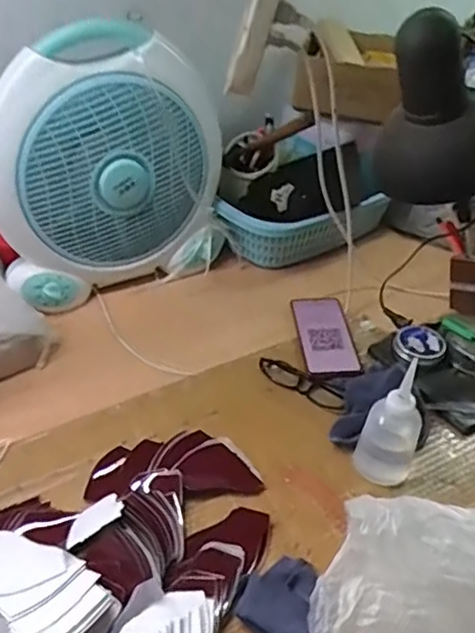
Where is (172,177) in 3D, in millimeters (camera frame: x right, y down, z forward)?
(-95, -200, 892)

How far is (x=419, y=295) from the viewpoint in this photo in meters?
1.064

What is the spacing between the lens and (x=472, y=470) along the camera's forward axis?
0.728m

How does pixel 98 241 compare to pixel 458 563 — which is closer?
pixel 458 563

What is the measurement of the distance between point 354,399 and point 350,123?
1.511ft

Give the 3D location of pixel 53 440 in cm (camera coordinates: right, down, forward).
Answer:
(-22.7, 15.3, 74.3)

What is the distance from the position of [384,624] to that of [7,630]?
1.121ft

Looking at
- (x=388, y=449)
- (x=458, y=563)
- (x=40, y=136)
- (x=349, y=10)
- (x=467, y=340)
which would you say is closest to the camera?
(x=458, y=563)

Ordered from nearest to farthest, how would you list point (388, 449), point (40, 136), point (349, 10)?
point (388, 449)
point (40, 136)
point (349, 10)

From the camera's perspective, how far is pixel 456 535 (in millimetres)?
572

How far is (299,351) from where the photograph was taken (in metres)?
0.876

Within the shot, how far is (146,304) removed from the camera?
103.1 centimetres

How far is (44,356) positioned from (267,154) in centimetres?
48.2

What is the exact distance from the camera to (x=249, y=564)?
2.008 feet

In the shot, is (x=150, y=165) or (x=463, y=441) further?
(x=150, y=165)

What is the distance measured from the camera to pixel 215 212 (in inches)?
39.00

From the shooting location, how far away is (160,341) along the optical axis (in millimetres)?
1080

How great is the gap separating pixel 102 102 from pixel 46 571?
0.566 m

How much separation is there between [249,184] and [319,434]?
1.502 ft

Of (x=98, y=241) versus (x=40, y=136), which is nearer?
(x=40, y=136)

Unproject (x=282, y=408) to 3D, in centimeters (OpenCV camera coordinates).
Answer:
(6.0, 12.2, 81.1)

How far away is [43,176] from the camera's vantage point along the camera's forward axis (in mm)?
808

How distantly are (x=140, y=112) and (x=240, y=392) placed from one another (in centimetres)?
39.9
